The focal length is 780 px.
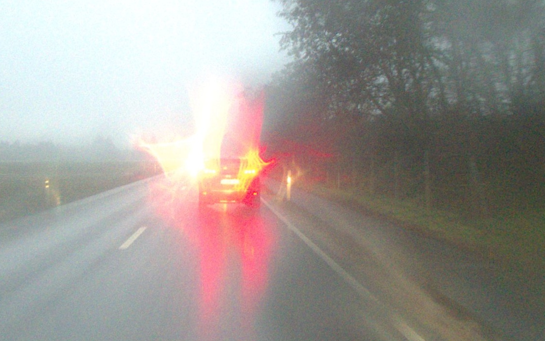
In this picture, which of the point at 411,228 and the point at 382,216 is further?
the point at 382,216

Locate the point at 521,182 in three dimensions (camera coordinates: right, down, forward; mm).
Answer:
(7027, 312, 22539)

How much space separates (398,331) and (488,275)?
209 inches

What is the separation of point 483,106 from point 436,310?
59.2 feet

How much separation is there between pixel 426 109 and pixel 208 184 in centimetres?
1495

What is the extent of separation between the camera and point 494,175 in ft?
71.4

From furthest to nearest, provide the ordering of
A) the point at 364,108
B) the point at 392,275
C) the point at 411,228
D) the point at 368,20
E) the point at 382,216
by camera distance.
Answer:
the point at 364,108 → the point at 382,216 → the point at 368,20 → the point at 411,228 → the point at 392,275

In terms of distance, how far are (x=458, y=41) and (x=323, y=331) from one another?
1750 centimetres

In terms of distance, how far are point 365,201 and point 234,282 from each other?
10.5 metres

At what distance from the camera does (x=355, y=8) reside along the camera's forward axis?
24129mm

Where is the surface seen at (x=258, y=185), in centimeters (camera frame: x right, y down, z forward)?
(-38, 38, 2126)

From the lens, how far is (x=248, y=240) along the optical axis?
2114cm

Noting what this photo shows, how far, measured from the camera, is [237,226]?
842 inches

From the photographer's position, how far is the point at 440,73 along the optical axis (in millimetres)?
24557

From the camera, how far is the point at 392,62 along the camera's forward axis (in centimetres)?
3407

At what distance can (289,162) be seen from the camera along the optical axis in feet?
93.5

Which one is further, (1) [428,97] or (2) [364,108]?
(2) [364,108]

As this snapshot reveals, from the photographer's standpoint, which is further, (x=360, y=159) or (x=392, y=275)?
(x=360, y=159)

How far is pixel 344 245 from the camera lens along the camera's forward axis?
50.0 ft

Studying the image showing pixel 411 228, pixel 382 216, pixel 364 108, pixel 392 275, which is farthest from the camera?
pixel 364 108

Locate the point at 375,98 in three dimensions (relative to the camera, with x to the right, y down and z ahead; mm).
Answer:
(5073, -3418, 38978)

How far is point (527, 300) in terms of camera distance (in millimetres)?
9917

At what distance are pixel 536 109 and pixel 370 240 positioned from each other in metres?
8.90
